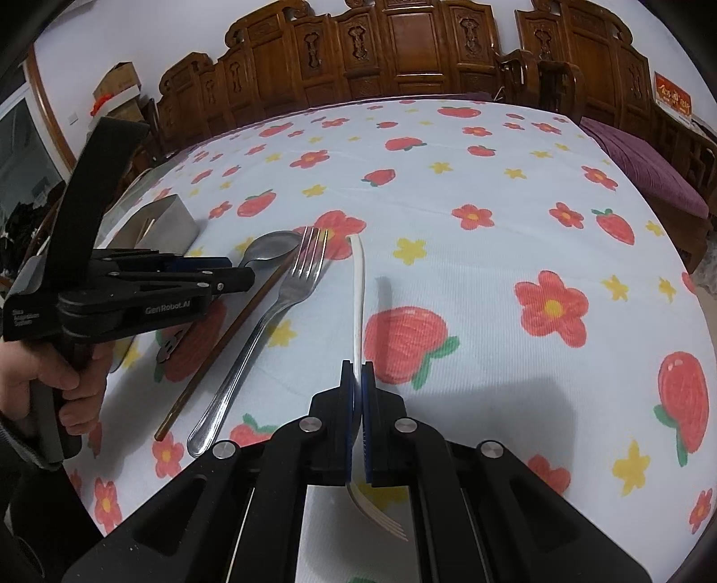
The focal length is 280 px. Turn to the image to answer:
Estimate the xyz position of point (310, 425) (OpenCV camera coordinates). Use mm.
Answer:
(-14, 38, 78)

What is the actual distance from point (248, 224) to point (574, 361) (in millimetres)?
302

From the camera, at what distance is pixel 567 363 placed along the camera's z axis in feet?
0.391

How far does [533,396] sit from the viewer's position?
11.5cm

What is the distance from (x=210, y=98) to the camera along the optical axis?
1131 millimetres

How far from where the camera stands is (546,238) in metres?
0.174

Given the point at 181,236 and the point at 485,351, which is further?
the point at 181,236

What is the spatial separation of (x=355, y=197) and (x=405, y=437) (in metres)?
0.227

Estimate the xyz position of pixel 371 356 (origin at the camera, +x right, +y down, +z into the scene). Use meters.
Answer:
(0.008, 0.030, 0.151)

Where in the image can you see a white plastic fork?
[359, 287]

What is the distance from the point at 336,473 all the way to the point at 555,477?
111 mm

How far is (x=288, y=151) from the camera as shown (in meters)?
0.379

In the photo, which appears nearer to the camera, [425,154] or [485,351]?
[485,351]

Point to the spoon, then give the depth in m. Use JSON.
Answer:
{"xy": [274, 247], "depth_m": 0.220}

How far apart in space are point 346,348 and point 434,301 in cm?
6.0

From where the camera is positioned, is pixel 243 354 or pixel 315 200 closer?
pixel 243 354

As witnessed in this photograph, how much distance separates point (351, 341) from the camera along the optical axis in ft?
0.521

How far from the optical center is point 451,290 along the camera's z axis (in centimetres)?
16.5

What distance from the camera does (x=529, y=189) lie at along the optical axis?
0.704 feet
